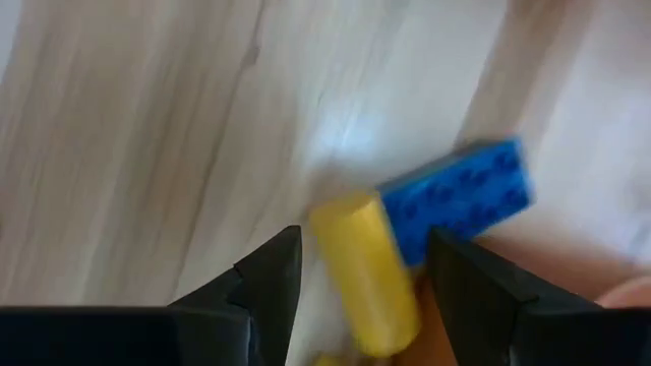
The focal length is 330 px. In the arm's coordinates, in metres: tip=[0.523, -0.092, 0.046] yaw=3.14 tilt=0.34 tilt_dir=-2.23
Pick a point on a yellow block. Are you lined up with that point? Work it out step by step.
Yellow block: pixel (363, 275)
Where the gripper would land: (350, 231)
Error right in the image ≈ 0.006 m
Error up in the image ≈ -0.017 m
Image right, in the arm's axes = (cos(yaw), sin(yaw)) = (cos(3.14), sin(3.14)) = (-1.000, 0.002)
Image up, in the arm's axes = (-sin(yaw), cos(yaw)) = (-0.002, -1.000)
Move = error right × image right + error up × image up = 0.006 × (-1.000, 0.002) + (-0.017) × (-0.002, -1.000) = (-0.006, 0.017) m
Target = tip + move = (0.523, -0.092) + (-0.006, 0.017) = (0.517, -0.075) m
Length of the move = √((-0.006)² + 0.017²) = 0.018 m
Lined up (within 0.02 m)? 0.018 < 0.02, so yes
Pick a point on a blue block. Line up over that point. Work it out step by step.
Blue block: pixel (463, 198)
Where the gripper would land: (350, 231)
Error right in the image ≈ 0.049 m
Error up in the image ≈ 0.010 m
Image right, in the arm's axes = (cos(yaw), sin(yaw)) = (cos(3.14), sin(3.14)) = (-1.000, 0.002)
Image up, in the arm's axes = (-sin(yaw), cos(yaw)) = (-0.002, -1.000)
Move = error right × image right + error up × image up = 0.049 × (-1.000, 0.002) + 0.010 × (-0.002, -1.000) = (-0.049, -0.010) m
Target = tip + move = (0.523, -0.092) + (-0.049, -0.010) = (0.474, -0.102) m
Length of the move = √((-0.049)² + (-0.010)²) = 0.050 m
Lined up to begin with (within 0.02 m)? 0.050 ≥ 0.02, so no
